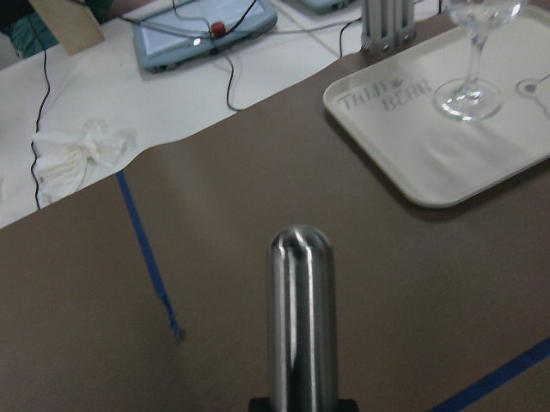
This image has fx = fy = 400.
Report the depth value at pixel (x=293, y=106). Report lengths in cm. Format: JSON
Answer:
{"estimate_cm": 50.2}
Let me know the depth of pixel (x=195, y=130). Report lengths in cm. Format: JSON
Answer:
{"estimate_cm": 68.0}
Checking: how far is pixel (x=145, y=86) from my camera right now? Report lengths in cm. Format: JSON
Answer:
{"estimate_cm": 79.8}
